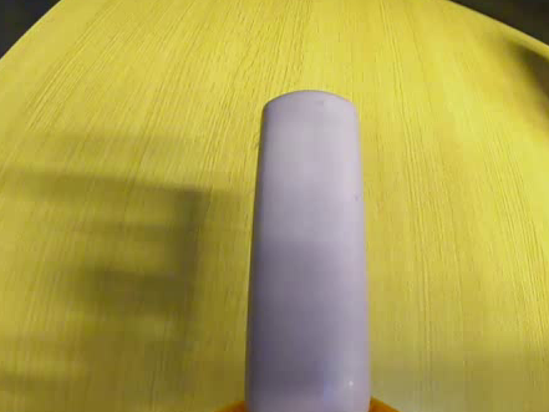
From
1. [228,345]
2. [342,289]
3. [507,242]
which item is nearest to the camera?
[342,289]

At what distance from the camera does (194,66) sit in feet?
1.172

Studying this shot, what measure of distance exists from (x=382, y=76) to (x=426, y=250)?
0.755 ft

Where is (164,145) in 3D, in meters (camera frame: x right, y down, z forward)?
(-0.087, -0.055, 0.304)

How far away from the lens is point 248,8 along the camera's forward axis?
42.9cm

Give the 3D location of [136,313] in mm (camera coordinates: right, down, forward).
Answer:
(-89, 77, 235)

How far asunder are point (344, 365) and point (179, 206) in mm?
205

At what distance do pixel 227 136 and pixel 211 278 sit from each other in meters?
0.135

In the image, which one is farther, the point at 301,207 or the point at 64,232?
the point at 64,232

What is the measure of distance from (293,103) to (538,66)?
65.2cm

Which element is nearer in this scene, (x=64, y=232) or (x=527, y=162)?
(x=64, y=232)

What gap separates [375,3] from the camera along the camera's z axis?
50.3cm

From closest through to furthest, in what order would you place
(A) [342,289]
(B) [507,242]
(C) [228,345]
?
(A) [342,289], (C) [228,345], (B) [507,242]

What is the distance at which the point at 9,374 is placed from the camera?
0.193 m

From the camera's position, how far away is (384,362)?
250mm

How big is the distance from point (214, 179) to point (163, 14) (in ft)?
0.854

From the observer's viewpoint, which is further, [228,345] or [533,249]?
[533,249]

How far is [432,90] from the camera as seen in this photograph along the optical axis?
41.6cm

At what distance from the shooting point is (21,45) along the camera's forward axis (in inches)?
13.10

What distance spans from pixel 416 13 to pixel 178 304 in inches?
22.29

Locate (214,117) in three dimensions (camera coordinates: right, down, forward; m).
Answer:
(-0.051, -0.085, 0.328)

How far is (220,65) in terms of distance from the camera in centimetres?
36.4

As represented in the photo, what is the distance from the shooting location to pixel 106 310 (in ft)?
0.761
